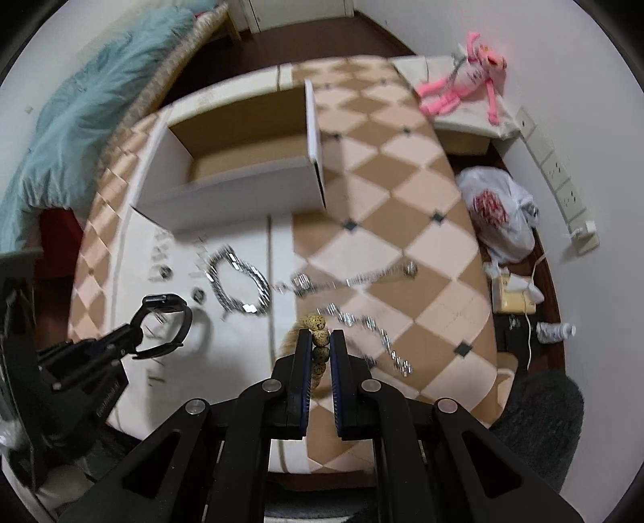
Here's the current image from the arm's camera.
In camera coordinates, the spot at pixel <267, 338> has a depth of 202 millimeters.
The distance from the pink toy @ <462, 89> to the open white cardboard box @ <242, 189> is 806 millimeters.
Checking the pink toy @ <462, 89> against the open white cardboard box @ <242, 189>, the farther from the camera turns out to be the pink toy.
In this image, the depth of the spot at pixel <444, 229> is roughly 207 millimeters.
Between the spot at pixel <480, 297> and the spot at pixel <430, 84>, the one that lies farther from the camera is the spot at pixel <430, 84>.
From the lens, the spot at pixel <392, 251> is about 208 millimeters away.
